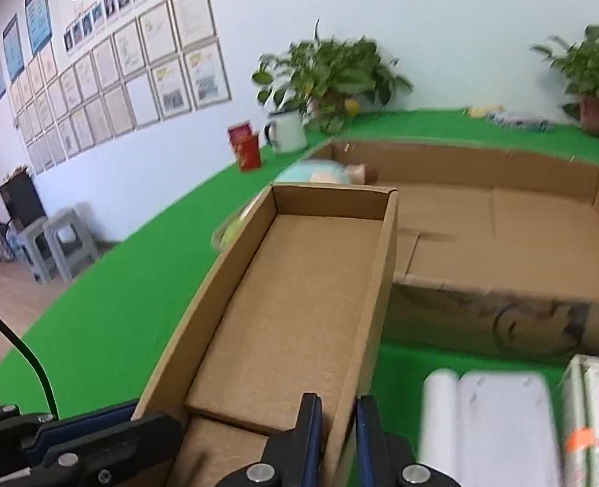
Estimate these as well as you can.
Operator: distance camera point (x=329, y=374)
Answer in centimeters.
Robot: I'd say 12.7 cm.
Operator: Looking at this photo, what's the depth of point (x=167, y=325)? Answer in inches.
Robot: 14.4 in.
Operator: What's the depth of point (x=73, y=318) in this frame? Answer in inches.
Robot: Its depth is about 17.2 in.
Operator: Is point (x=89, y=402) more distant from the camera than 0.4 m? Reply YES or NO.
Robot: NO
